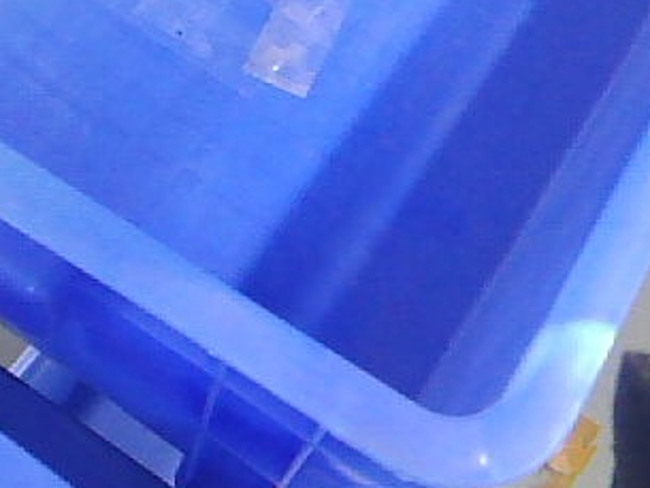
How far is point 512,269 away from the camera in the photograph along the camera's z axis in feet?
1.346

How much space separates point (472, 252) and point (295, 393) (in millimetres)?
217

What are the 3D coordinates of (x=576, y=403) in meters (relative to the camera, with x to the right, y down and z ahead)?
(0.054, 0.034, 0.233)

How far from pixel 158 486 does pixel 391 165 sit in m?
0.168

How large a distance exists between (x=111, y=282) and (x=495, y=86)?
0.927 ft

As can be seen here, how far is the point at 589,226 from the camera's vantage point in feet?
0.859

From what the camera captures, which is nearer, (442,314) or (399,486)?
(399,486)

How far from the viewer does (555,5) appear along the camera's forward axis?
49.9cm

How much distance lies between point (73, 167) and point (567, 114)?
0.217 metres

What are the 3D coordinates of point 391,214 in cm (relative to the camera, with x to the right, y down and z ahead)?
(2.7, -1.2, 43.4)

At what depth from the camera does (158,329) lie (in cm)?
24.4

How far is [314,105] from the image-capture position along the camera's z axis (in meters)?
0.451

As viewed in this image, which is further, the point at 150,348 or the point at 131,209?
the point at 131,209

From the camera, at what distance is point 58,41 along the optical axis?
1.452 feet

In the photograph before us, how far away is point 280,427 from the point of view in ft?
0.834

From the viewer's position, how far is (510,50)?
483mm

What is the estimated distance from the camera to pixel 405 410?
0.742ft

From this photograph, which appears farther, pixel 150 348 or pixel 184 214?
pixel 184 214

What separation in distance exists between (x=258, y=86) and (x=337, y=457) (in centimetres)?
24.1

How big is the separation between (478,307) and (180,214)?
123mm

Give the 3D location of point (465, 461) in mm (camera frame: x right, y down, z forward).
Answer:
(29, 45, 223)
